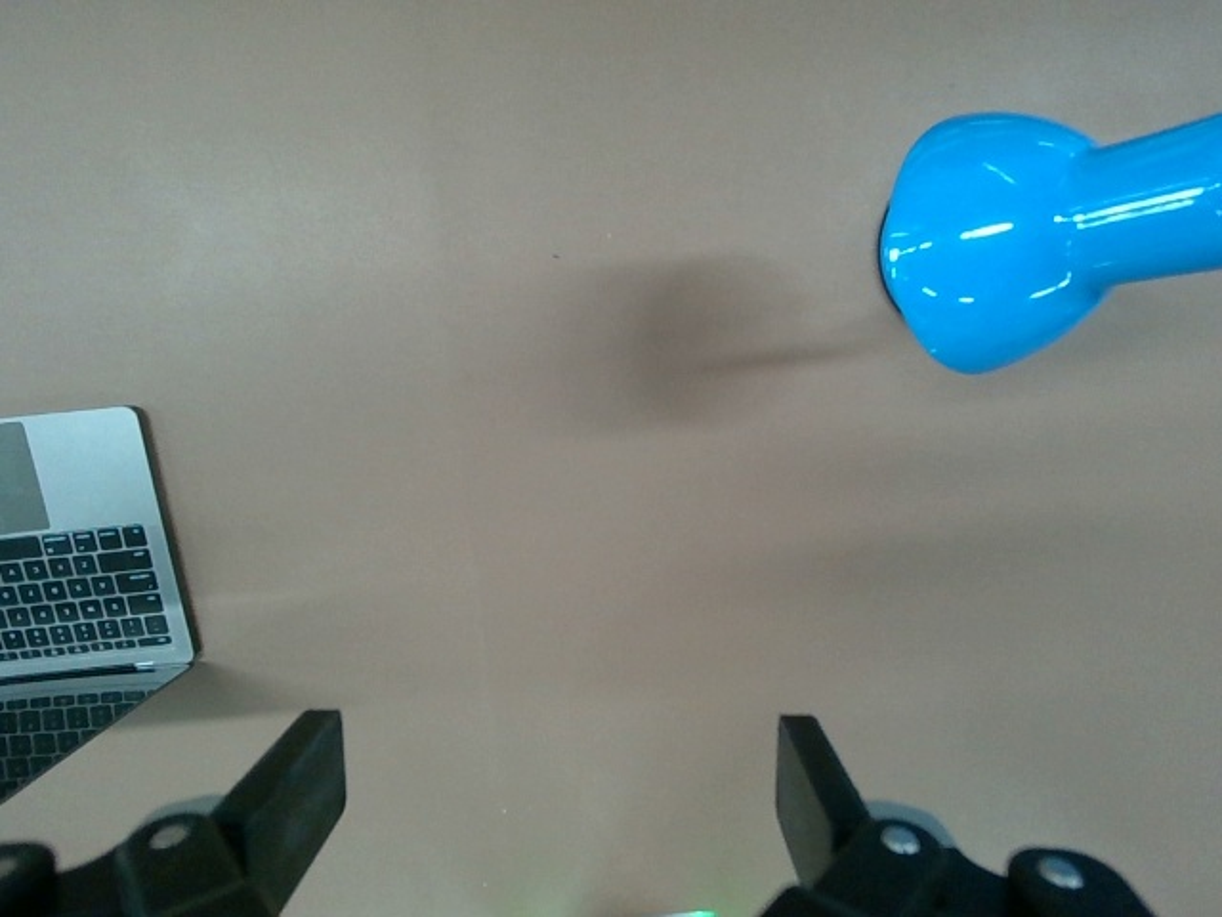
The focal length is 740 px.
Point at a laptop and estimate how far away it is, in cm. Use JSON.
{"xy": [96, 621], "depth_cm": 58.6}
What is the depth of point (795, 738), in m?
0.137
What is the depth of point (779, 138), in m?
0.536
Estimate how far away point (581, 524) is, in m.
0.589
